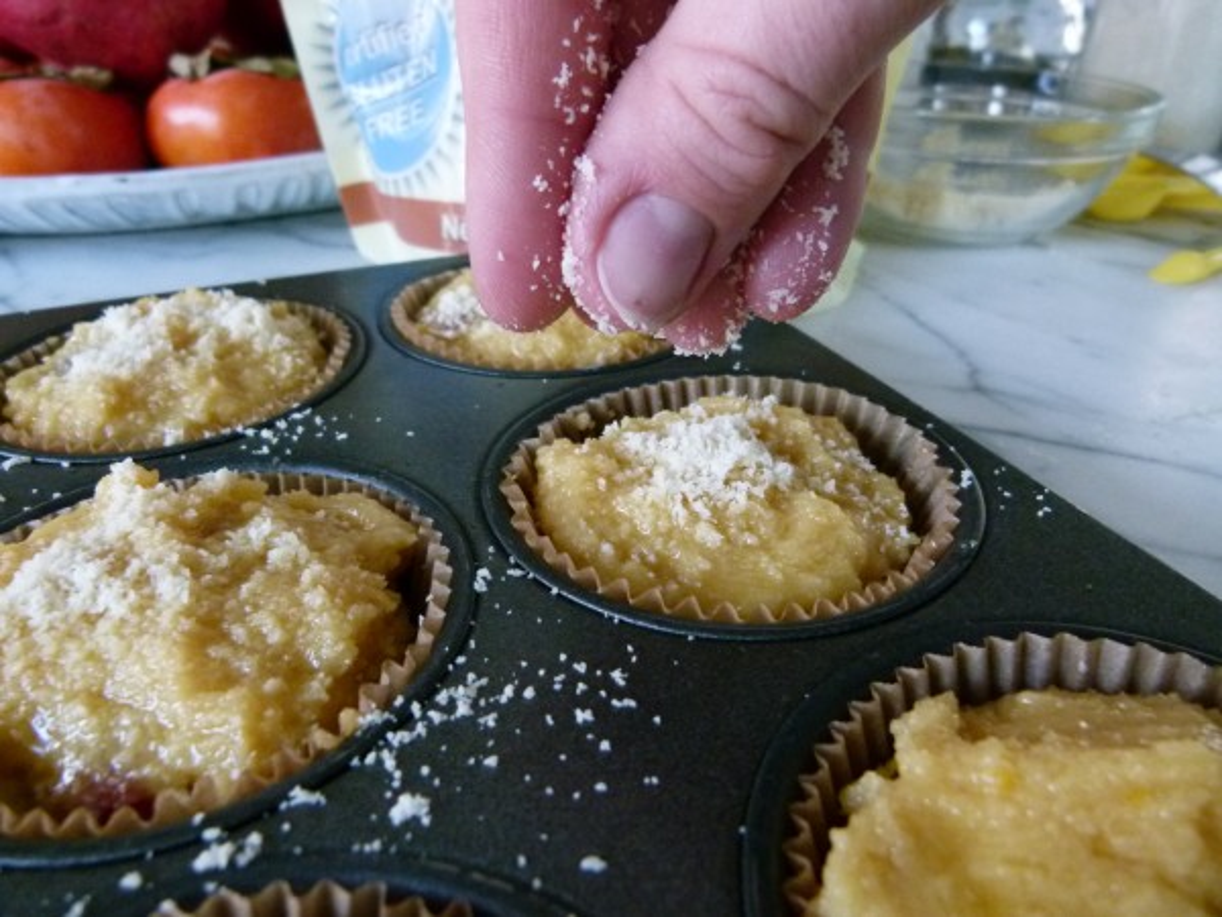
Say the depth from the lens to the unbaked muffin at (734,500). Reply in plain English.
The camera depth at the unbaked muffin at (734,500) is 22.8 cm.

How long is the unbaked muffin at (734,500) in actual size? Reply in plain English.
From one end to the other, the unbaked muffin at (734,500) is roughly 6.5 cm.

